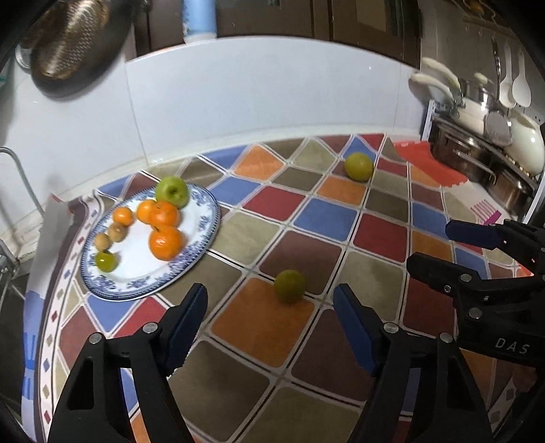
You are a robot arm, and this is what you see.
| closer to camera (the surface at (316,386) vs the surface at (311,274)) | surface at (316,386) |
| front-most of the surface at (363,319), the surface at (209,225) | surface at (363,319) |
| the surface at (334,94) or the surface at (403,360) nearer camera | surface at (403,360) |
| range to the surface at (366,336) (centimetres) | 6.9 |
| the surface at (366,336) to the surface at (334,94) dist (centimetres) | 43.9 |
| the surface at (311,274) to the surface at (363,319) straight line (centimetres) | 12.3 |
